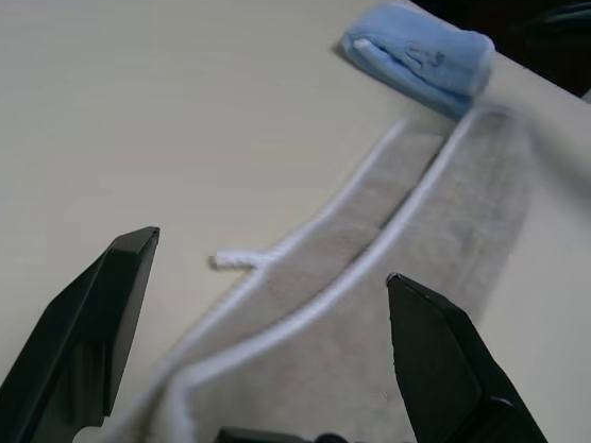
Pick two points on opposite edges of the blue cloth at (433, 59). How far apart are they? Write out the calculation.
True span ≈ 14.1 cm
Opposite edges: (357, 21), (485, 85)
Span in pixels = √((485 − 357)² + (85 − 21)²) = 143 px
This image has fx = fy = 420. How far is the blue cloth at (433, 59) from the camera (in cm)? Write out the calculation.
Depth = focal length × true span / span in pixels = 420 × 14.1 / 143 = 41.4 cm
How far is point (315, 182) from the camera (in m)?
0.321
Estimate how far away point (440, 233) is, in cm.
32.2
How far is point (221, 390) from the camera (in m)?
0.209
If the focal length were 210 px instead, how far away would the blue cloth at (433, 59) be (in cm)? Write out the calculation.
Depth = focal length × true span / span in pixels = 210 × 14.1 / 143 = 20.7 cm
